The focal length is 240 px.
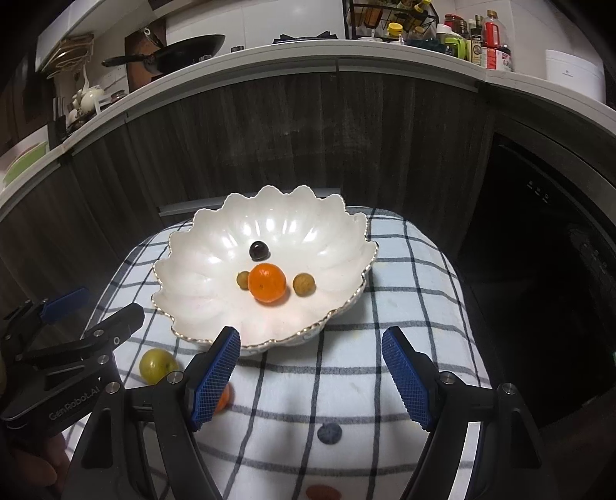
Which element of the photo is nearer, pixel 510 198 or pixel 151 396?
pixel 151 396

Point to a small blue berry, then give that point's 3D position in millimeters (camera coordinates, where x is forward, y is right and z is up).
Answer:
(329, 433), at (170, 16, -147)

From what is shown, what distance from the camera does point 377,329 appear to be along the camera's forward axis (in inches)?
10.05

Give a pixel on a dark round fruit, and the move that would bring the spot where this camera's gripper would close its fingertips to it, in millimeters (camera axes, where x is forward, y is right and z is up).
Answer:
[259, 250], offset (204, -75, 57)

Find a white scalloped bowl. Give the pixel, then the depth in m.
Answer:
(200,304), 0.286 m

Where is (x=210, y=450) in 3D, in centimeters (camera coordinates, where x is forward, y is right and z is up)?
(16.4, -9.9, -18.2)

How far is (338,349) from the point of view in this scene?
0.24m

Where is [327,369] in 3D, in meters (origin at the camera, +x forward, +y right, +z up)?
(0.229, 0.017, -0.107)

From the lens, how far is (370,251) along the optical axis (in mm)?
259

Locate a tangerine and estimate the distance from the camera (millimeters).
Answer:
[266,284], 266 millimeters

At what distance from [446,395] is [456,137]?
0.63 m

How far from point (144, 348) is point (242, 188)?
1.598 ft

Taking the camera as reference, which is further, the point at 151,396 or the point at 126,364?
the point at 126,364

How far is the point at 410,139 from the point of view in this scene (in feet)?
1.60

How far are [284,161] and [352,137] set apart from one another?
17.9 centimetres

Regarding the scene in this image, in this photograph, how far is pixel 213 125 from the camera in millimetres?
478

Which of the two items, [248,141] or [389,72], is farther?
[248,141]

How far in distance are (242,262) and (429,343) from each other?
277 millimetres

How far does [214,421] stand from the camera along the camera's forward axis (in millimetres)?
189

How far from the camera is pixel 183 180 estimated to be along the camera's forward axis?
1.925 ft

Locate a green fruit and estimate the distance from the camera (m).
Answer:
(158,365), 0.196 m

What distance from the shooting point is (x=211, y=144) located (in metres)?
0.52
